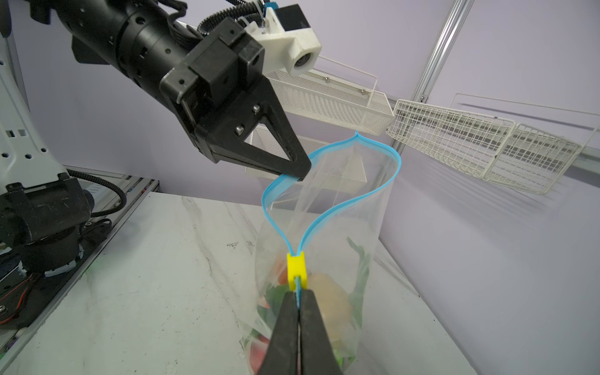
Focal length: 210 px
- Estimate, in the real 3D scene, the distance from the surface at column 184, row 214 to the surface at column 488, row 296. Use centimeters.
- Approximately 70.2 centimeters.
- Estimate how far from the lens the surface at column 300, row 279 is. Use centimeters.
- Approximately 7.8 centimeters.
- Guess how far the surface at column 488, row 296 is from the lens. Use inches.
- Approximately 16.6 inches.
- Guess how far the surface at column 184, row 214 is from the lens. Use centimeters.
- Approximately 54.5 centimeters.
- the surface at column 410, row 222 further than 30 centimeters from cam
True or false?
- True.
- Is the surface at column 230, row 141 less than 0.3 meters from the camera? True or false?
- True.
